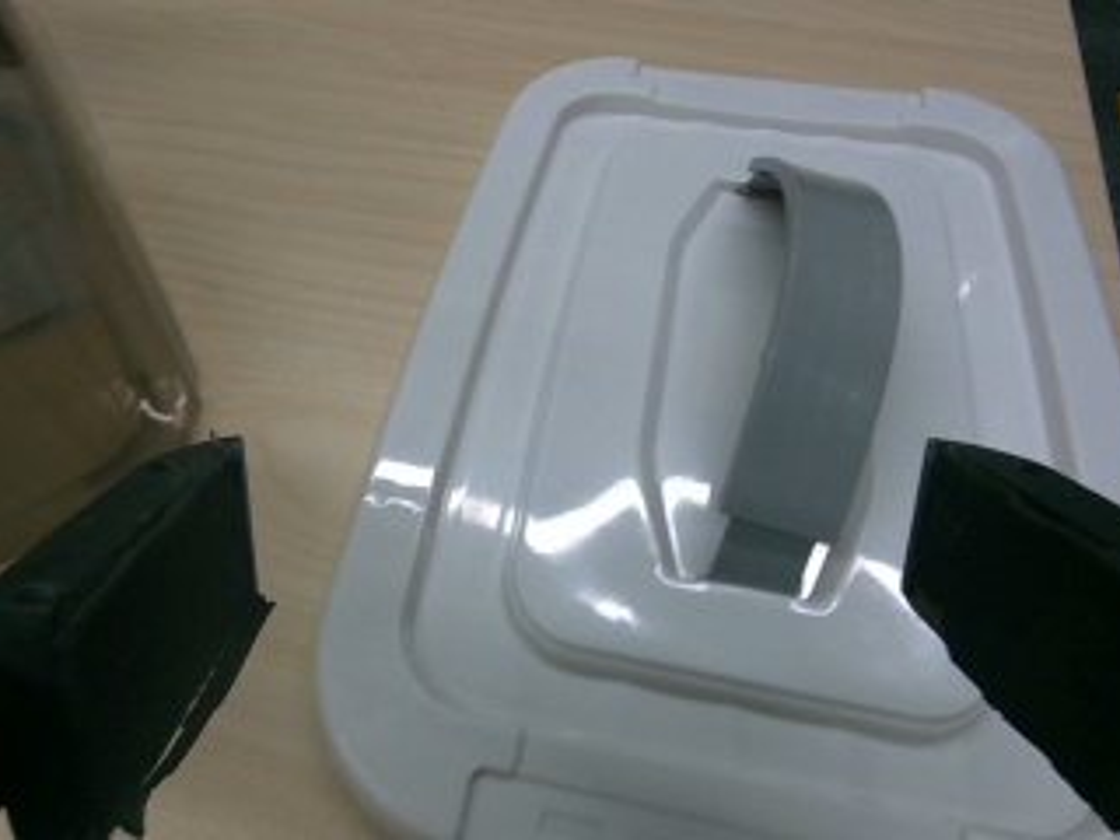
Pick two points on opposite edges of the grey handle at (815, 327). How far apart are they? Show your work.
Physical span ≈ 9.0 cm
Endpoints: (784, 594), (833, 184)
Span in the image = √((833 − 784)² + (594 − 184)²) = 413 px
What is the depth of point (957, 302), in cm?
20.0
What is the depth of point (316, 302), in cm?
21.7
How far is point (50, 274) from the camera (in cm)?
22.4
